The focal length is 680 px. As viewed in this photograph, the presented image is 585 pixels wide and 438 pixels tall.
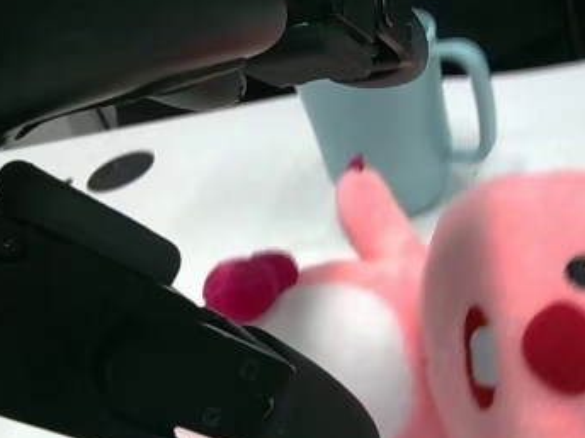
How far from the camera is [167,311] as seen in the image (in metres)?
0.097

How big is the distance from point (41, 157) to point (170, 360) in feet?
1.948

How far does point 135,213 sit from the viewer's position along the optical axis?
0.493m

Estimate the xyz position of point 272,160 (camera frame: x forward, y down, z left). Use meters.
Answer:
(0.496, -0.043, 0.014)

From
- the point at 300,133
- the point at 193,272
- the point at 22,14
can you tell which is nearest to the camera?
the point at 22,14

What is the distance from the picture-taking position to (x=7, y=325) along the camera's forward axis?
0.084 meters

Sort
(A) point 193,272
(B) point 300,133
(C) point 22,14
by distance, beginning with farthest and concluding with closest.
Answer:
1. (B) point 300,133
2. (A) point 193,272
3. (C) point 22,14

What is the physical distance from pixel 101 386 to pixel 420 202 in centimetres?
30.7

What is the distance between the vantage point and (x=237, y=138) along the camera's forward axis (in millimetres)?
543

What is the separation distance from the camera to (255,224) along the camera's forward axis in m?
0.432

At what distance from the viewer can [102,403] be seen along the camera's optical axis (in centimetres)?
9.2

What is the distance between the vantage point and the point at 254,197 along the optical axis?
0.460 metres

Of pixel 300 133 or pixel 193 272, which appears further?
pixel 300 133

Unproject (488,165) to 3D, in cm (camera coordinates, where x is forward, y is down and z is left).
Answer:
(41.0, -3.3, -12.0)

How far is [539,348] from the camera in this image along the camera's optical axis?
15.7 centimetres

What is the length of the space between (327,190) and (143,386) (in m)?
0.351

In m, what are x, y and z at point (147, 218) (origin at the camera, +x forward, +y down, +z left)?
(0.481, -0.001, 0.103)

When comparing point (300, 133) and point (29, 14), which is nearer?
point (29, 14)

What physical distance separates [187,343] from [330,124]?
0.881ft

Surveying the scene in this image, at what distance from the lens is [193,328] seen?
0.099m

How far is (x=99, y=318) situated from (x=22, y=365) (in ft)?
0.037

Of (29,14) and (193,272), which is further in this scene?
(193,272)

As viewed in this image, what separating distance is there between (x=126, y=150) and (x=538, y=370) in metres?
0.487
